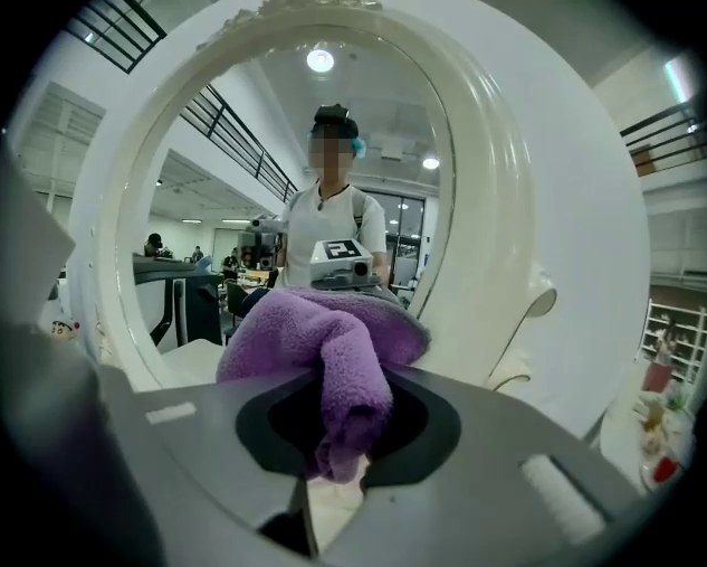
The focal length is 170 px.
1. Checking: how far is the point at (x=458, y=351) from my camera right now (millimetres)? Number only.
103
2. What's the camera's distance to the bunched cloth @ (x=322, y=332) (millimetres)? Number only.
96
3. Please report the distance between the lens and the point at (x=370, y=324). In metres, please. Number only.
0.10
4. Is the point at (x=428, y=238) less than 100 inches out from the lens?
No
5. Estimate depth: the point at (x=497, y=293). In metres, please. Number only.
0.09
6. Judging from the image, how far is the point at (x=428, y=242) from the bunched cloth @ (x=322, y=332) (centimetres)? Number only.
675
